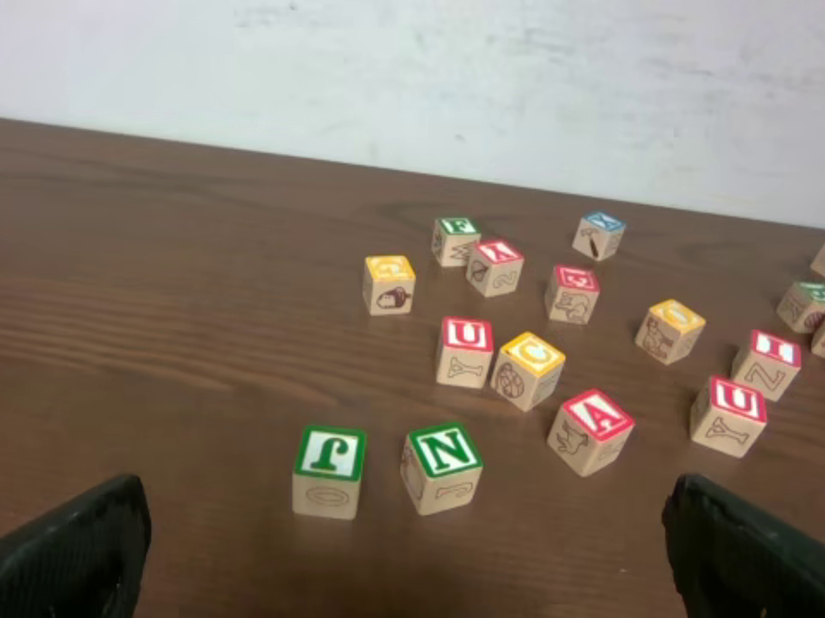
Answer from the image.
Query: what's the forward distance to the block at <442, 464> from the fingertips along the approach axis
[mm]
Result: 131
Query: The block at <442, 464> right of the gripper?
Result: yes
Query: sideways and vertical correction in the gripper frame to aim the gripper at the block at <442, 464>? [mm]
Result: right by 19, then down by 106
